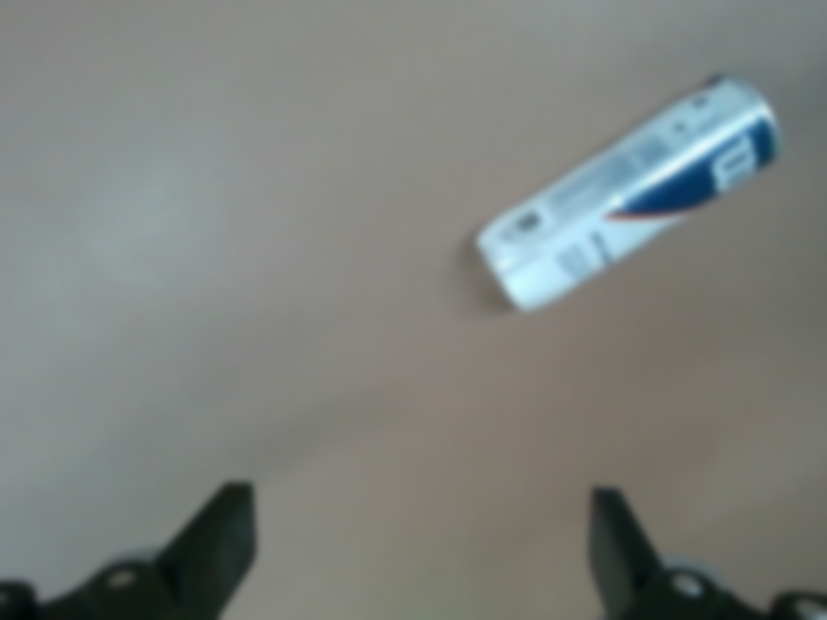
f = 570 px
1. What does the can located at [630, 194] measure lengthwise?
21.5 centimeters
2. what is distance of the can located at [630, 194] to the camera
39.1 centimeters
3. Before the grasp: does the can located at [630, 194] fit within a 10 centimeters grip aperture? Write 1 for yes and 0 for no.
1
